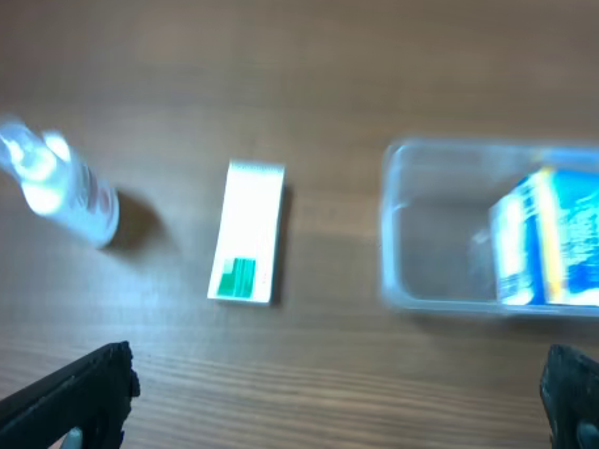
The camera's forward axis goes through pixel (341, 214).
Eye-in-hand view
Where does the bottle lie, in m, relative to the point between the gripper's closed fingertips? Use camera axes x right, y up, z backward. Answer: -0.204, 0.046, -0.223
